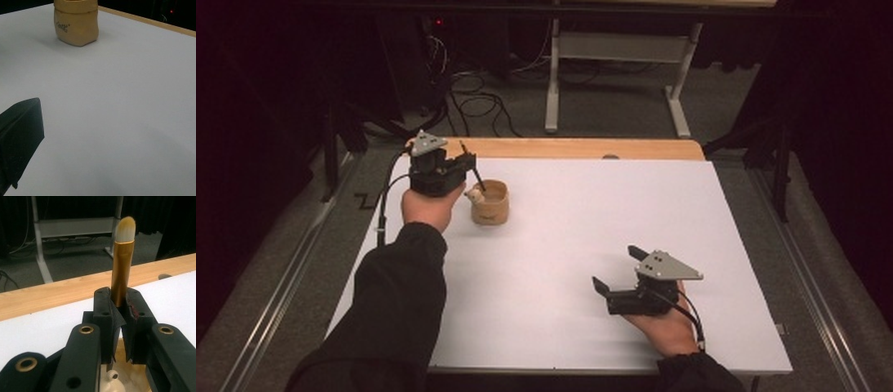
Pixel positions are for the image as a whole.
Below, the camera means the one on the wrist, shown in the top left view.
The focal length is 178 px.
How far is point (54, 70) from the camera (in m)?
0.26
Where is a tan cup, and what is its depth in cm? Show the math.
Pixel: (76, 24)
Endpoints: (54, 23), (97, 23)
Apparent size = 97 - 54 = 43 px
Actual size ~ 7.8 cm
Depth = focal length * actual size / apparent size = 178 * 7.8 / 43 = 32.3 cm
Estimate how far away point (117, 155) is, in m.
0.16
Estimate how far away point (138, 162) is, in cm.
15.6
